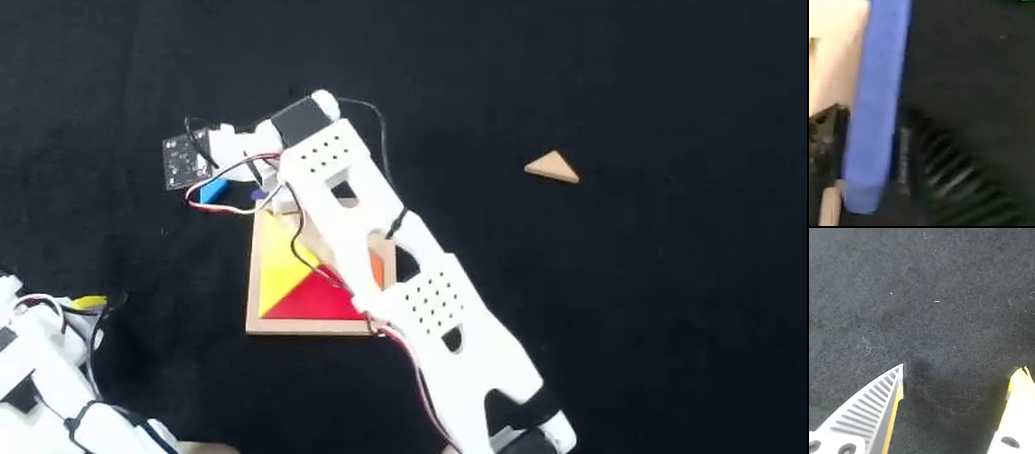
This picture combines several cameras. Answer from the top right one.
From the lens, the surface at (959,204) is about 0.10 m away.
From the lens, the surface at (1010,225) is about 0.10 m away.
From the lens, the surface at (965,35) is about 0.14 m away.
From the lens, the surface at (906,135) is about 0.12 m away.
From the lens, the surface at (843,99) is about 0.13 m away.
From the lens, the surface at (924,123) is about 0.13 m away.
